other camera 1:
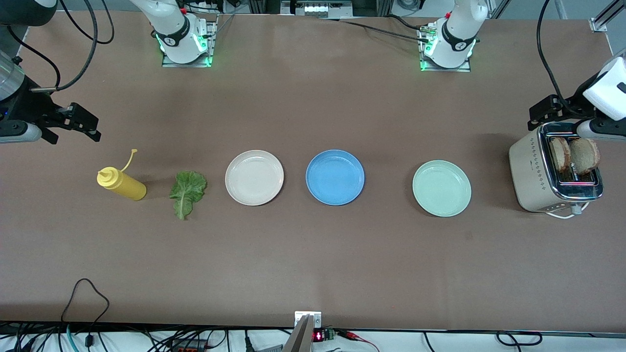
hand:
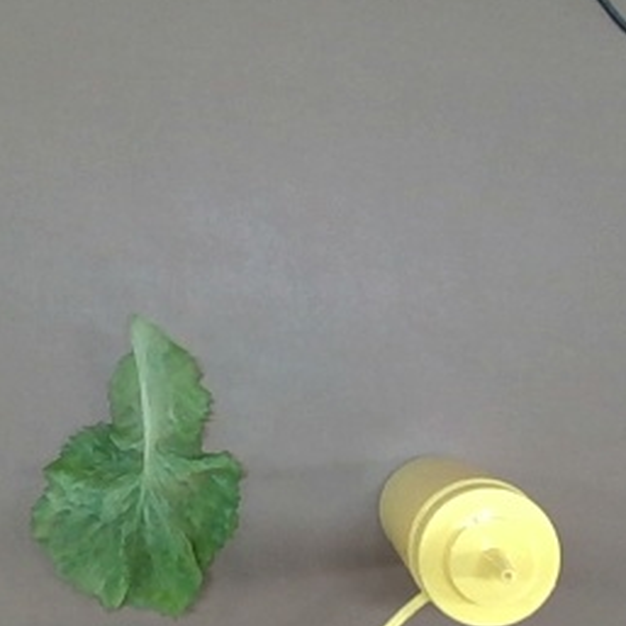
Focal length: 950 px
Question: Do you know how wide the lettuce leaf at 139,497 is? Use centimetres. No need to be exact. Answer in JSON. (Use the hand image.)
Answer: {"value_cm": 11}

